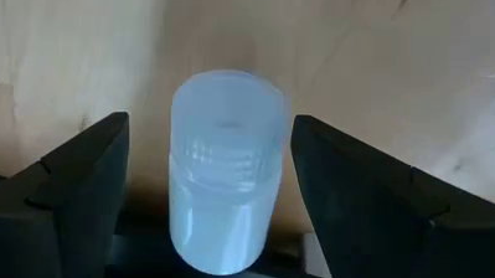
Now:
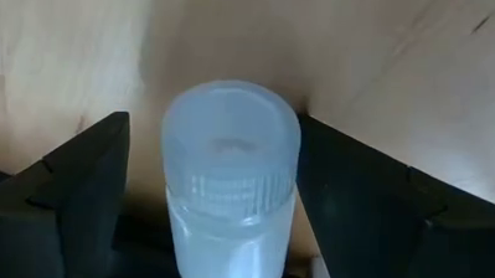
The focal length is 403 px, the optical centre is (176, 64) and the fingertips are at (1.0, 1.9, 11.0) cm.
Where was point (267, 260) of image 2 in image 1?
[256, 222]
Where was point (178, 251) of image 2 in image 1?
[175, 227]
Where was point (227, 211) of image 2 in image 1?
[228, 177]
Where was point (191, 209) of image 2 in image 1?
[195, 177]
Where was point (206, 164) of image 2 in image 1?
[210, 138]
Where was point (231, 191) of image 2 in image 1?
[233, 159]
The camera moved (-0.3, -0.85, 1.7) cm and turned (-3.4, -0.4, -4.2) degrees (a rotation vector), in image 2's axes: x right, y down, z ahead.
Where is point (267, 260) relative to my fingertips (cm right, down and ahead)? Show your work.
Same point in image 1: (256, 222)
Lens distortion: small
With the camera's turn undone = (256, 222) rotated by (3.4, 0.4, 4.2) degrees = (246, 201)
Disparity in y = 201 - 260 = -59 px
Pixels from centre = 201 - 64 = 137 px
Depth = (focal length × move down - pixels from centre × move ahead) / disparity = (403 × (-0.85) - 137 × 1.7) / (-59) = (-342.55 - 232.9) / (-59) = -575.45 / (-59) = 9.8 cm
Right of the camera = (x - centre x) × depth / focal length = (267 - 176) × 9.8 / 403 = 2.2 cm
Down from the camera = (y - centre y) × depth / focal length = (260 - 64) × 9.8 / 403 = 4.8 cm
Offset = (right, down, depth) - fingertips = (2.2, 4.8, 9.8) - (1.0, 1.9, 11.0) = (1.2, 2.9, -1.2) cm
If I closed now, would that point be between the fingertips? no
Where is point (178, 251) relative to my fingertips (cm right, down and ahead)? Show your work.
Same point in image 1: (175, 227)
Lens distortion: small
With the camera's turn undone = (175, 227) rotated by (3.4, 0.4, 4.2) degrees = (167, 199)
Disparity in y = 199 - 251 = -52 px
Pixels from centre = 199 - 64 = 135 px
Depth = (focal length × move down - pixels from centre × move ahead) / disparity = (403 × (-0.85) - 135 × 1.7) / (-52) = (-342.55 - 229.5) / (-52) = -572.05 / (-52) = 11.0 cm
Right of the camera = (x - centre x) × depth / focal length = (178 - 176) × 11.0 / 403 = 0.1 cm
Down from the camera = (y - centre y) × depth / focal length = (251 - 64) × 11.0 / 403 = 5.1 cm
Offset = (right, down, depth) - fingertips = (0.1, 5.1, 11.0) - (1.0, 1.9, 11.0) = (-0.9, 3.2, 0.0) cm
If I closed now, would that point be between the fingertips? no
